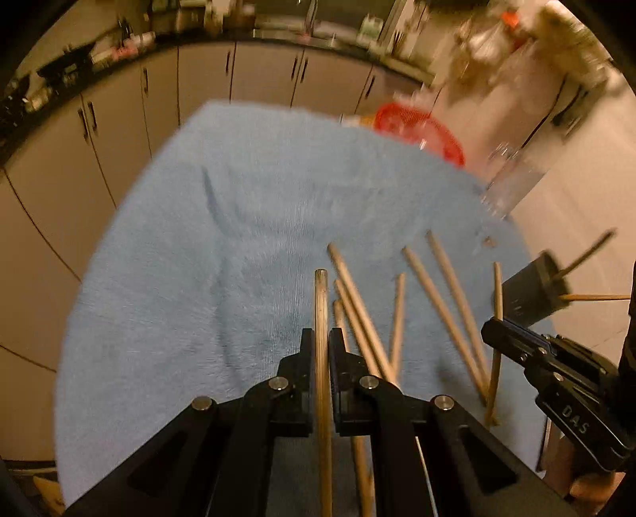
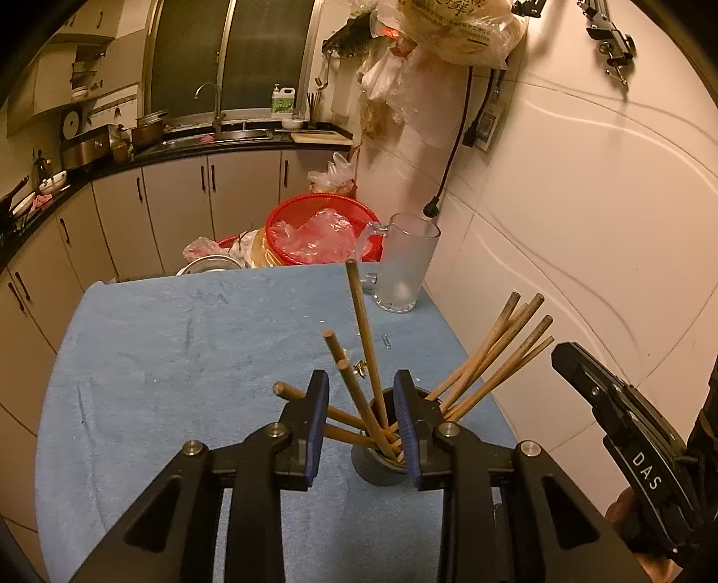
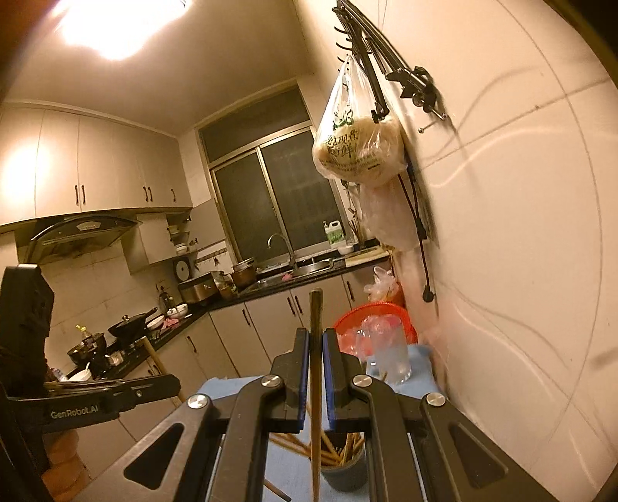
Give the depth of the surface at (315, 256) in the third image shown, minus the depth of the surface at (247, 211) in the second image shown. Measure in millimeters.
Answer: 748 millimeters
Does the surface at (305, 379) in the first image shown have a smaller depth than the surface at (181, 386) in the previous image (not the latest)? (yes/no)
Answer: yes
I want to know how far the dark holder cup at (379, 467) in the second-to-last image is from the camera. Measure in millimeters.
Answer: 211 millimeters
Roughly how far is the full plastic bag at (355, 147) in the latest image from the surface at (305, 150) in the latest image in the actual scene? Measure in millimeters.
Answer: 1726 millimeters
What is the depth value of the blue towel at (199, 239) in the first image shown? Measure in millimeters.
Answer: 201 millimeters
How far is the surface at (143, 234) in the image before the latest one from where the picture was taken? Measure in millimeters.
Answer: 1140 millimeters
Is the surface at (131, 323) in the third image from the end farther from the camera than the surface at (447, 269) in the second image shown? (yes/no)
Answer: no
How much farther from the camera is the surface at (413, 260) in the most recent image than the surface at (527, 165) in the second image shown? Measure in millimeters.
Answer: 497 millimeters
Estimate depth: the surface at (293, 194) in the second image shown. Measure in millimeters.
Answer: 1300 millimeters
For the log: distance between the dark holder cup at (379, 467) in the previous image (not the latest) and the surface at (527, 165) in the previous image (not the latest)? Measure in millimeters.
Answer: 489 millimeters
